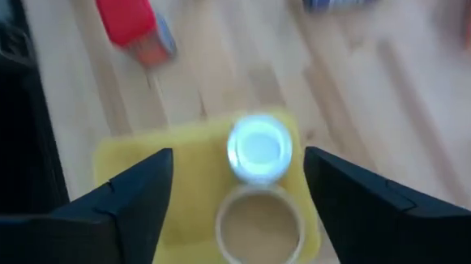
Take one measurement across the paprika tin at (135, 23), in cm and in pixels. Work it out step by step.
Actual span ≈ 4.9 cm
Edges: (108, 37), (156, 13)
Apparent span = sqrt((156 - 108)^2 + (37 - 13)^2) = 54 px
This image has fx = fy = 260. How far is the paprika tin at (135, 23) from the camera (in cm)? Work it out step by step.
Depth = focal length * actual span / apparent span = 260 * 4.9 / 54 = 23.6 cm
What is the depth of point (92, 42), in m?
0.331
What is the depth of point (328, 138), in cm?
28.1
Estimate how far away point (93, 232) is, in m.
0.050
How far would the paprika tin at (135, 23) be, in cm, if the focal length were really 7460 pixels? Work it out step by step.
Depth = focal length * actual span / apparent span = 7460 * 4.9 / 54 = 676.9 cm
